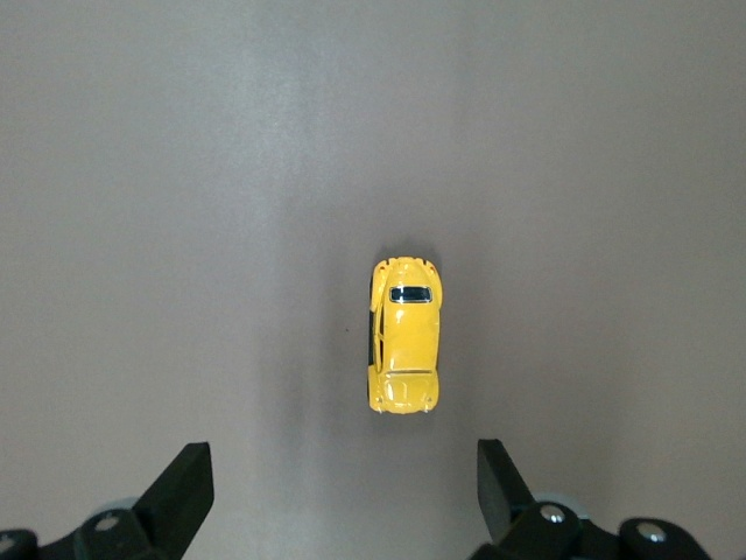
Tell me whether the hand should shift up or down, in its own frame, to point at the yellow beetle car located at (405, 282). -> up
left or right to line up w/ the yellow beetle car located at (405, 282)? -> right
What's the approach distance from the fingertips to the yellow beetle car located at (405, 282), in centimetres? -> around 13.5 cm
